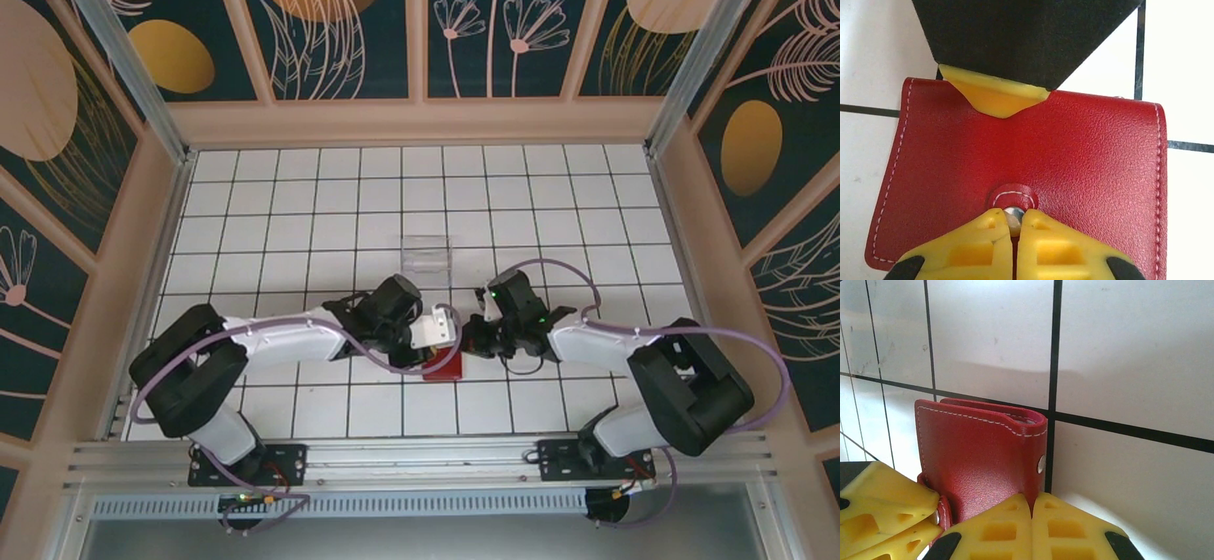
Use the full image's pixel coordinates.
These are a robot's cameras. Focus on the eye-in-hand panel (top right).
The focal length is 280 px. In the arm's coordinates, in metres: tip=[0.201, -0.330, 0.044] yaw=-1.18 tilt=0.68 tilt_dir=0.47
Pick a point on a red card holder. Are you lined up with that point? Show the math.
Red card holder: at (1080, 159)
Going straight down, the gripper lands at: (1018, 216)
Gap right in the picture ≈ 0.025 m
Gap up in the picture ≈ 0.024 m
Picture right, in the arm's axes = (cos(yaw), sin(yaw)) = (cos(-1.18), sin(-1.18)) = (0.381, -0.925)
Picture up, in the arm's axes = (-sin(yaw), cos(yaw)) = (0.925, 0.381)
Move = gap right * picture right + gap up * picture up = 0.025 * (0.381, -0.925) + 0.024 * (0.925, 0.381) = (0.032, -0.014) m
Target = tip + move = (0.201, -0.330) + (0.032, -0.014) = (0.233, -0.344) m
Length of the move = sqrt(0.032^2 + (-0.014)^2) = 0.035 m
Lined up (within 0.02 m)? 0.035 >= 0.02, so no
